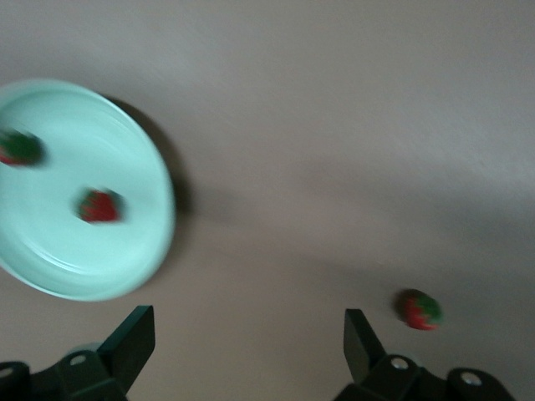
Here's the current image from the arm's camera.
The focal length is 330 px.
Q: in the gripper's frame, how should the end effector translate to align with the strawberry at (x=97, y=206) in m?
left: 0.142, up: 0.049

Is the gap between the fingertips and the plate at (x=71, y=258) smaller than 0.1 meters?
no

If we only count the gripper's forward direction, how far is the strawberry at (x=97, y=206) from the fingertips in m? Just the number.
0.124

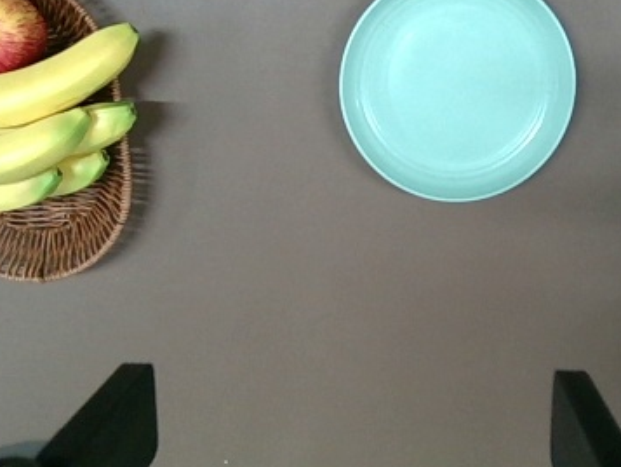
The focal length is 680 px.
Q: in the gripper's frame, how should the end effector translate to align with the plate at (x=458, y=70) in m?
right: 0.062, up: 0.095

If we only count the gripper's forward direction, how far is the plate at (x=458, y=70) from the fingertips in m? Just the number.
0.428

